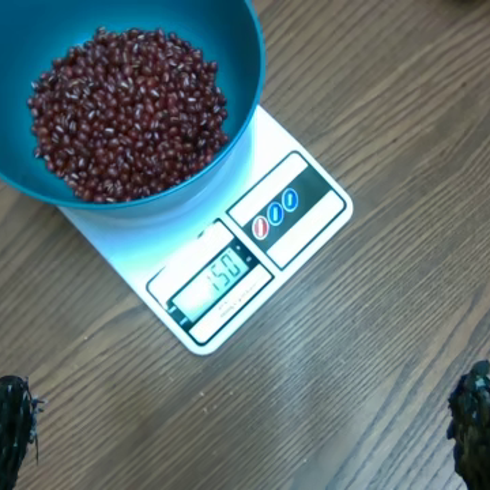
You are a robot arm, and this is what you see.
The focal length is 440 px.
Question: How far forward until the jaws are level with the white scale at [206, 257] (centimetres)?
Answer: About 19.2 centimetres

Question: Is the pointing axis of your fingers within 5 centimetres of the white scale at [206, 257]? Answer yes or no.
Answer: No

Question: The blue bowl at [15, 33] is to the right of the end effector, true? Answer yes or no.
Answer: No

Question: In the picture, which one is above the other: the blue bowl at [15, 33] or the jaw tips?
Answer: The blue bowl at [15, 33]

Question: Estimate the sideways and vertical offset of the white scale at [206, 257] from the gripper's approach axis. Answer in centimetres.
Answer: Left: 2.7 centimetres; down: 6.5 centimetres

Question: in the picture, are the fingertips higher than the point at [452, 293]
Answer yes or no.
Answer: No

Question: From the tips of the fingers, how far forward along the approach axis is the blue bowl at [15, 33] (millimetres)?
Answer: About 224 millimetres

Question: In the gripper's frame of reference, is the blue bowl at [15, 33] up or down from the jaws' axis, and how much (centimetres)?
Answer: Up: 7.1 centimetres

